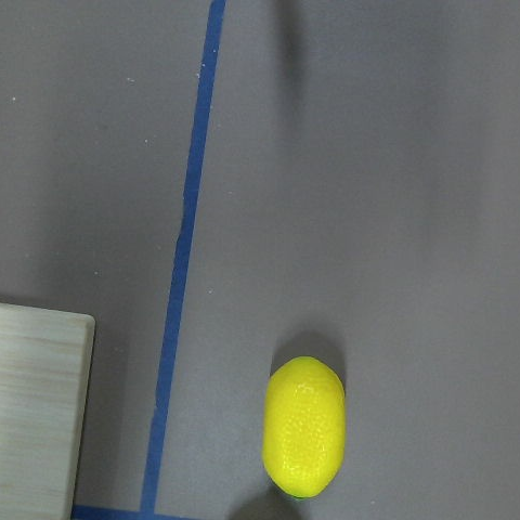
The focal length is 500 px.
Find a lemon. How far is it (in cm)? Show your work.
Position in the image: (303, 443)
Edge pixels: (301, 497), (308, 357)
Size in the image = sqrt((308 - 301)**2 + (497 - 357)**2) = 140 px
Real size ~ 8.3 cm
Depth = focal length * real size / size in the image = 500 * 8.3 / 140 = 29.6 cm
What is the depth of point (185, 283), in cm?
33.7
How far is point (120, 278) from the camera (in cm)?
33.6
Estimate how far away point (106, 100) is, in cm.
33.4
